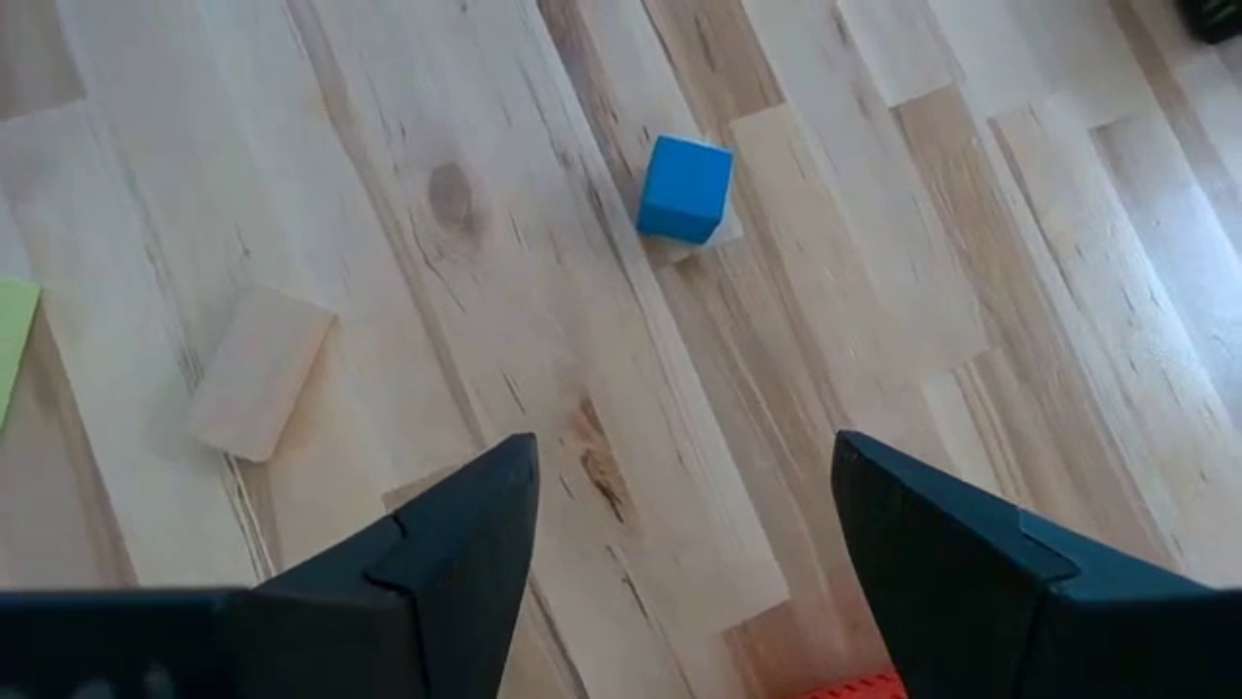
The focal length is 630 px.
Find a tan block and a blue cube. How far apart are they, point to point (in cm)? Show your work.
Tan block: at (257, 373), depth ~ 22.9 cm
Blue cube: at (684, 189), depth ~ 24.1 cm
Difference across the image ~ 17.2 cm
Depth difference = 24.1 - 22.9 = 1.2 cm
Straight-line distance = sqrt(difference across the image**2 + depth difference**2) = sqrt(17.2**2 + 1.2**2) = 17.2 cm
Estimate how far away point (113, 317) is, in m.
0.239
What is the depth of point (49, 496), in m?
0.228
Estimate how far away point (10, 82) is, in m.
0.246
